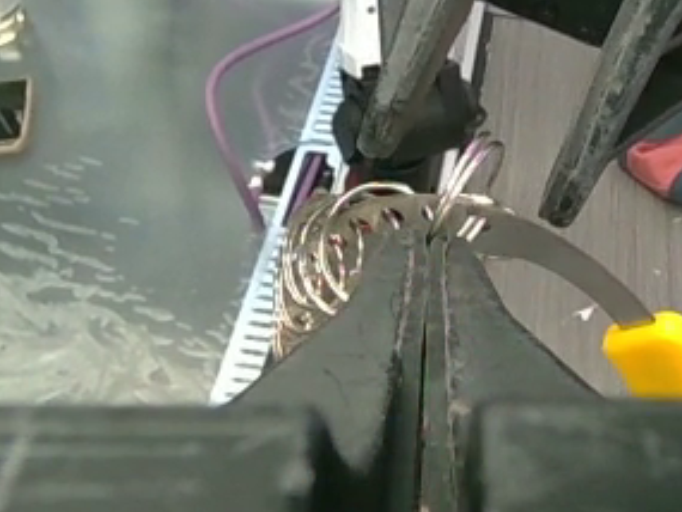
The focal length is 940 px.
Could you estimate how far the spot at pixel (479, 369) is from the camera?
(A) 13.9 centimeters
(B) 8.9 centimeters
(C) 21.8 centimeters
(B) 8.9 centimeters
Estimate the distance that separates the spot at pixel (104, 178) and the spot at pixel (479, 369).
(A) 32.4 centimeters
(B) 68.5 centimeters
(B) 68.5 centimeters
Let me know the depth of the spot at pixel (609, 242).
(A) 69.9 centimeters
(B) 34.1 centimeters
(A) 69.9 centimeters
